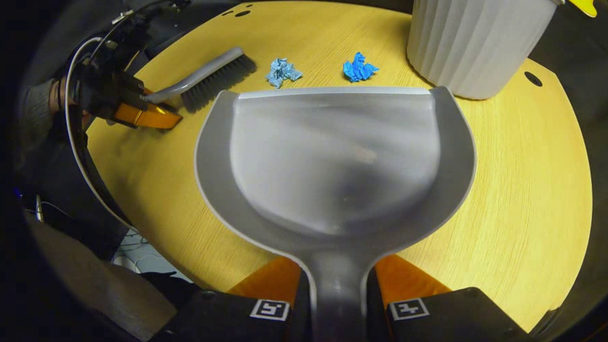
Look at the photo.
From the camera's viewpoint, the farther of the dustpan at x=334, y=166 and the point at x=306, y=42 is the point at x=306, y=42.
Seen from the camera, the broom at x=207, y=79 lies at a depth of 34.7 centimeters.
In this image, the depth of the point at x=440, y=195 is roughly 13.3 centimeters.
